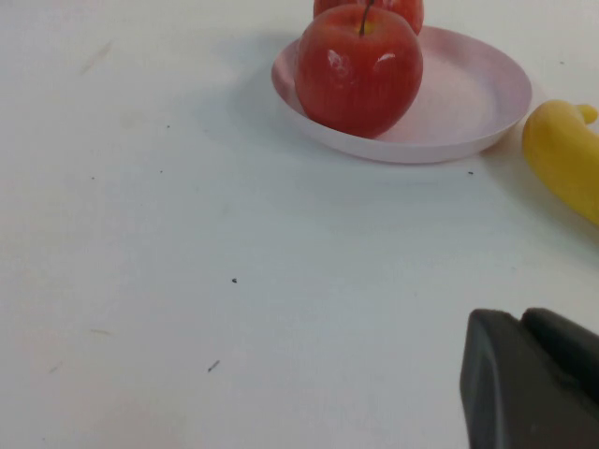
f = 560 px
[request] How far does the point at column 473, row 184 lie from the point of view of this shot in centimetres?
[reply] 34.6
[request] Verify: the point at column 469, row 370 has smaller depth from the camera than the point at column 534, row 25.
[reply] Yes.
[request] Tell me which of the point at column 539, row 256 and the point at column 547, row 48 sits nearer to the lens.
[reply] point at column 539, row 256
[request] Does the point at column 209, row 331 or the point at column 544, row 165 sit farther from the camera?
[reply] point at column 544, row 165
